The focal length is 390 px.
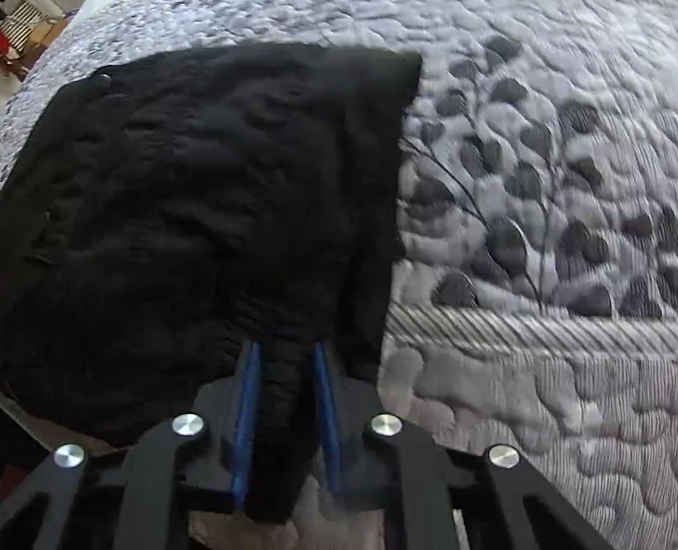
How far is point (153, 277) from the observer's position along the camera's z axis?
132 millimetres

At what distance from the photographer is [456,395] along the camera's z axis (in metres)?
0.124

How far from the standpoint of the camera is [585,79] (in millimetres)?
139

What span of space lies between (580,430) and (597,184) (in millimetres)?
90

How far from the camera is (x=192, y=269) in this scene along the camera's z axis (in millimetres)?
133

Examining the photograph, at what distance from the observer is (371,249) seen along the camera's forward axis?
143 millimetres

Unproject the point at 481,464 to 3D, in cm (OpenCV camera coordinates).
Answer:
(3.0, 3.9, 6.9)

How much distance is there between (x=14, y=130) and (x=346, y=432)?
0.680 metres

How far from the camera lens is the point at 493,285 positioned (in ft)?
0.429

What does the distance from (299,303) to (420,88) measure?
11.9cm

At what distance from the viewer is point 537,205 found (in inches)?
5.20

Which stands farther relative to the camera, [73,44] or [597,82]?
[73,44]

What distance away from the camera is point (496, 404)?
4.66 inches

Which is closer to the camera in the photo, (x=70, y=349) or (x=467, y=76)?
(x=70, y=349)

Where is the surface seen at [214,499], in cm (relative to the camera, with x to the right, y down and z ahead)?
(-2.2, 4.3, 6.2)

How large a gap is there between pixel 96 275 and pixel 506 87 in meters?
0.197

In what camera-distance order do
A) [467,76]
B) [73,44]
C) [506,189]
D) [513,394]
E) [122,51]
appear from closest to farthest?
1. [513,394]
2. [506,189]
3. [467,76]
4. [122,51]
5. [73,44]

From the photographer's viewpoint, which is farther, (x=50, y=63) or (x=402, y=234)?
(x=50, y=63)

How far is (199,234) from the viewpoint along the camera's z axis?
13.5 centimetres

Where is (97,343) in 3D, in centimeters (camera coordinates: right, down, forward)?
(-9.6, 2.9, 13.3)

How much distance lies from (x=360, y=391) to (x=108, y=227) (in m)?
0.125

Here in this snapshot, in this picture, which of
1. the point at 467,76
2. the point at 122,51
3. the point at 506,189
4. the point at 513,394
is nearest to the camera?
the point at 513,394

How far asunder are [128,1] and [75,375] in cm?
65.7
